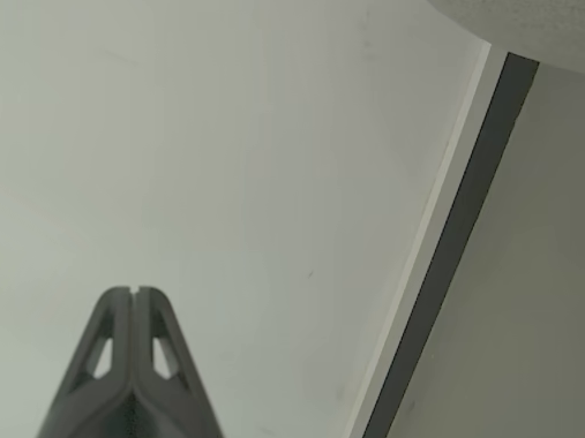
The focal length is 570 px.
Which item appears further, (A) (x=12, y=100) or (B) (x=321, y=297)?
(B) (x=321, y=297)

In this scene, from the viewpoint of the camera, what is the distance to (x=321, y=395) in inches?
33.72

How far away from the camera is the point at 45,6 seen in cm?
53.3

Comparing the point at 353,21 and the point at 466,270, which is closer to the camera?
the point at 353,21

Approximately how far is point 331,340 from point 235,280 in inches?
6.95

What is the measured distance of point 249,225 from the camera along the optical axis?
2.310 feet

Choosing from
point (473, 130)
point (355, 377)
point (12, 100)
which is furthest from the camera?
point (355, 377)

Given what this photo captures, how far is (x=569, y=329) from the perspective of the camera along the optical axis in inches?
25.74

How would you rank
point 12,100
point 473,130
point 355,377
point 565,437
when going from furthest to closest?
point 355,377
point 473,130
point 565,437
point 12,100

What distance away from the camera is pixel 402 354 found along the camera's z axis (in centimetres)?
85.2

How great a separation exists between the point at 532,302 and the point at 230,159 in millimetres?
372

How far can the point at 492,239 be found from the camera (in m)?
0.772

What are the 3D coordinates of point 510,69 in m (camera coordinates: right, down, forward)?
(0.231, -0.162, 0.710)

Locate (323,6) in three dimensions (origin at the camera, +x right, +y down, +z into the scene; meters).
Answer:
(0.028, -0.218, 0.624)

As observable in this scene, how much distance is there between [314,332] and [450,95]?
33.9cm

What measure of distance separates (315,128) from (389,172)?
0.112m

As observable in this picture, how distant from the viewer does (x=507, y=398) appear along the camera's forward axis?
2.364ft

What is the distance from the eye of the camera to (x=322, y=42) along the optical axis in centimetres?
63.9

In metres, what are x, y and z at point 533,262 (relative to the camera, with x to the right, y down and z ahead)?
(0.261, 0.050, 0.711)

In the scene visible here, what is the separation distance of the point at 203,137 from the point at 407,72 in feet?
0.767

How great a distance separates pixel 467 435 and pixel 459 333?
12.9 cm

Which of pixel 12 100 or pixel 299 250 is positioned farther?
pixel 299 250

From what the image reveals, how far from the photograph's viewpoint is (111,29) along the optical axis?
0.563 metres
